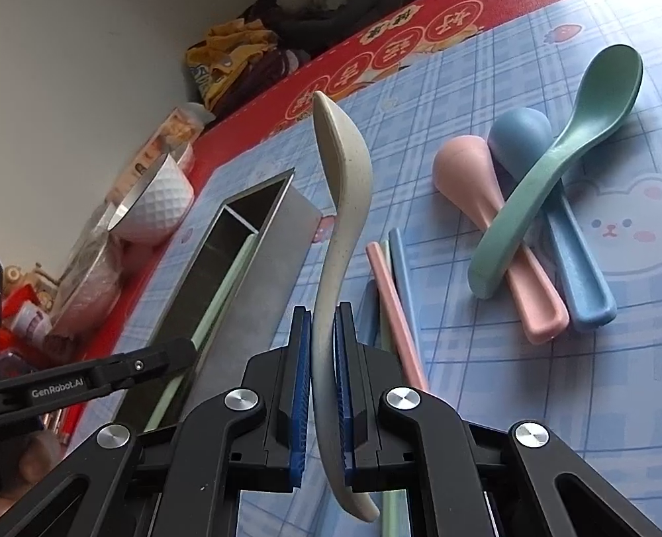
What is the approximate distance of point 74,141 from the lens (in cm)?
78.3

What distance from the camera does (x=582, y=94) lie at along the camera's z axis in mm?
160

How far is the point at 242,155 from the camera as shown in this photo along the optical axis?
1.710 ft

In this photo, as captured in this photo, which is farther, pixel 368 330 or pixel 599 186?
pixel 368 330

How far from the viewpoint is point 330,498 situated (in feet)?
0.50

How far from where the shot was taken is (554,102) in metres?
0.19

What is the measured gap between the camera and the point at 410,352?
0.525ft

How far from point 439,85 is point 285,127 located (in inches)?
9.27

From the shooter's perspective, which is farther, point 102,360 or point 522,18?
point 522,18

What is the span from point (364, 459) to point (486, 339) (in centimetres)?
10.0

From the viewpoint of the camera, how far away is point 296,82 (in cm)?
57.3

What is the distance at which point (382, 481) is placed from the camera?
0.223 feet

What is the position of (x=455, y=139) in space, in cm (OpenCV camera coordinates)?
(6.8, -6.8, 20.5)

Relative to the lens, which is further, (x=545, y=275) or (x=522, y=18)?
(x=522, y=18)

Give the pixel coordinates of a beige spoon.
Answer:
[343,204]

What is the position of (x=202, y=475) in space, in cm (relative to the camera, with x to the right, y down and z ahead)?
(-2.1, 3.5, 6.0)

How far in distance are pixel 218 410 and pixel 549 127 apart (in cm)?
18.3

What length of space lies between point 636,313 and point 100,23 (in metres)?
1.21
